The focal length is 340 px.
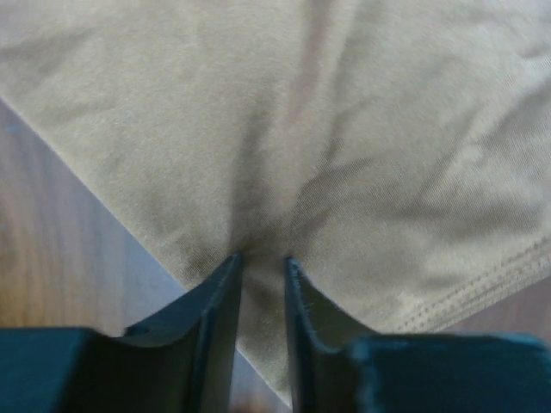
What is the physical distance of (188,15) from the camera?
0.121 metres

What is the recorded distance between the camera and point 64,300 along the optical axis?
0.545 feet

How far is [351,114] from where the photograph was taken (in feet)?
0.420

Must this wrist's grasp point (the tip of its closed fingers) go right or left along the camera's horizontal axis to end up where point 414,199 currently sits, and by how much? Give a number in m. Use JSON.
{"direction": "right", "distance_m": 0.063}

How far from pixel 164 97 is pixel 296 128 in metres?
0.053

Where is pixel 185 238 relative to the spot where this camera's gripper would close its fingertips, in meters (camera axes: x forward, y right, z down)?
(0.001, -0.034, -0.011)

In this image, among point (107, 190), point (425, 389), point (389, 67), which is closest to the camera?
point (425, 389)

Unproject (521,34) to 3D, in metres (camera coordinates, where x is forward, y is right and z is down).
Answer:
(0.118, 0.086, -0.062)

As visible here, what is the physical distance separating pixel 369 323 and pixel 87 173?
14.3 cm

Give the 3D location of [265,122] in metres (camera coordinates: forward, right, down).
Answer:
(0.131, -0.006, -0.034)

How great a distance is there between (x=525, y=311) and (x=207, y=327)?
0.499 feet

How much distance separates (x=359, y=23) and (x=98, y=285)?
0.530 feet

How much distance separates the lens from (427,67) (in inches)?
4.79

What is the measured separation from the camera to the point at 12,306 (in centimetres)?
16.9

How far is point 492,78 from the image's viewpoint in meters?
0.122

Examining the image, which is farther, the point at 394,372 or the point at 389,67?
the point at 389,67

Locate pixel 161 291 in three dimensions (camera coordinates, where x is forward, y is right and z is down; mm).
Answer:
(161, -58, 40)

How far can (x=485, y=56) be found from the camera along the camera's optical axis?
12.0 centimetres

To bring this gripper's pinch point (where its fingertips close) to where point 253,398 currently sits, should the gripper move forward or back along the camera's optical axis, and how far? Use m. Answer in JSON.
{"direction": "forward", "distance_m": 0.033}

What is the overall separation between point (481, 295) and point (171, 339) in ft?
0.473

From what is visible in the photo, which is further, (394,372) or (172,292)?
(172,292)

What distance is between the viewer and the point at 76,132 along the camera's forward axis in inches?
5.43

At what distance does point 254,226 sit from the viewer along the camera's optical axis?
0.146 metres

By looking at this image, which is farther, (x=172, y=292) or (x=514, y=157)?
(x=172, y=292)

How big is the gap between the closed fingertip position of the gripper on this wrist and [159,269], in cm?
5.0

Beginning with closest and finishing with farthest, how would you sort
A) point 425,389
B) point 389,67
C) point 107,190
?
point 425,389, point 389,67, point 107,190

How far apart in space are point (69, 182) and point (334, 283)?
4.93 inches
